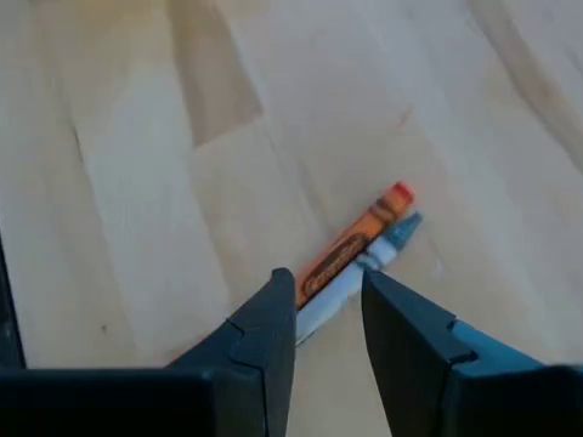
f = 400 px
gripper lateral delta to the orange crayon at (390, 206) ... 20 millimetres to the right
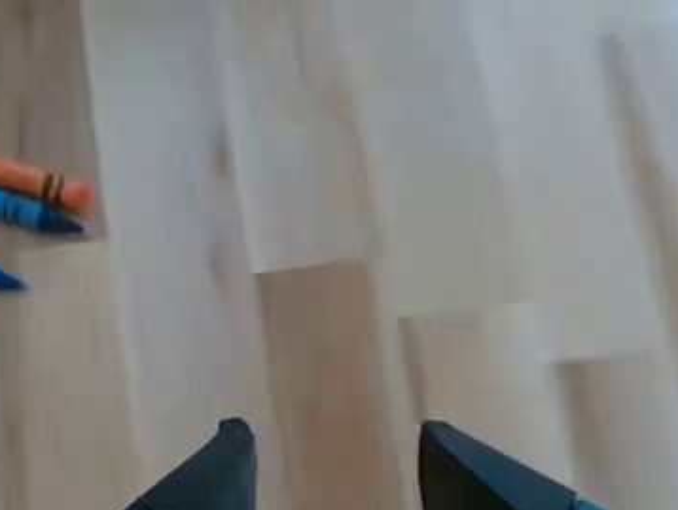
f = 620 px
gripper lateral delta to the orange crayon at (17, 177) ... 96 millimetres to the left
